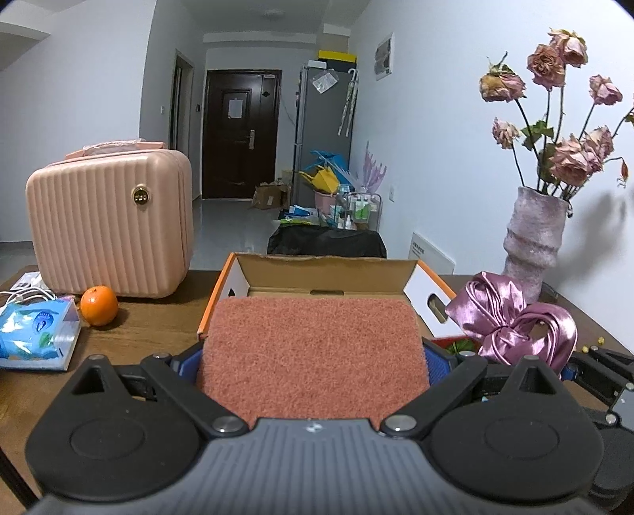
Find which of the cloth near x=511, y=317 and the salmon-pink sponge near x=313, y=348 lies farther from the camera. cloth
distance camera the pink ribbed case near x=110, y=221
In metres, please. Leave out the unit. 0.36
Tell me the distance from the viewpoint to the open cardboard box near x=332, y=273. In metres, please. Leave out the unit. 0.50
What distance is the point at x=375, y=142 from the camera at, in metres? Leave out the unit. 2.14
